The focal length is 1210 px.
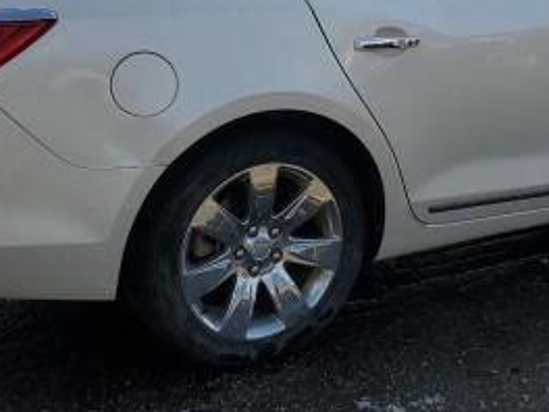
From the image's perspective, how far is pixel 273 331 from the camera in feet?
12.4

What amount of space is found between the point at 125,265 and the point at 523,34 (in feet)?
4.93

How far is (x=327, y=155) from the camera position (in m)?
3.69

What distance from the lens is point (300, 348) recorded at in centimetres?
386

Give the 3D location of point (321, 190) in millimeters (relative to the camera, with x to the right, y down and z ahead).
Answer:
(144, -48, 3715)

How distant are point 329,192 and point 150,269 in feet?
1.99

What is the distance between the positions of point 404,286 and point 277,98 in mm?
1266

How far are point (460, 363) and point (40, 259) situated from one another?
1.35 m

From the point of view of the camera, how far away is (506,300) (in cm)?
435

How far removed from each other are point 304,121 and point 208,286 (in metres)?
0.56

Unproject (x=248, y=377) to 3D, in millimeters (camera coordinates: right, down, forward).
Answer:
(-75, 515, 3739)

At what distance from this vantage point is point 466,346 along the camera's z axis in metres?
3.95

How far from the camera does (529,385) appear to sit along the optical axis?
367 cm

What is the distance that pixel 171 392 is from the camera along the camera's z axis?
12.0ft

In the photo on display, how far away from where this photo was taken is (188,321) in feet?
11.8

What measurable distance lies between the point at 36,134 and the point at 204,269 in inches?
26.1

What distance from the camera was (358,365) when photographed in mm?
3831

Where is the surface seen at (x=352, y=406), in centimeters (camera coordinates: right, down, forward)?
(23, 58, 356)

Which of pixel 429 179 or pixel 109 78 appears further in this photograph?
pixel 429 179
